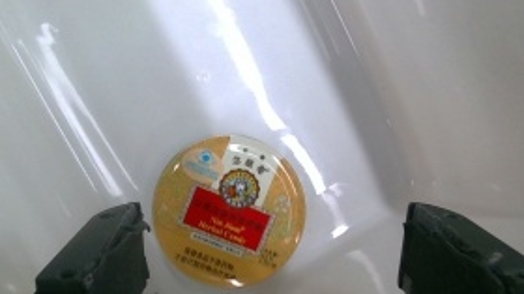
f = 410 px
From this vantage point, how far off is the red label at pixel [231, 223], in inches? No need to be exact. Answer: Approx. 8 in.
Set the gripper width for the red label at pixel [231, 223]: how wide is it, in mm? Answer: Approx. 15 mm.
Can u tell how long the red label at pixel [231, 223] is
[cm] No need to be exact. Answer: Approx. 4 cm.
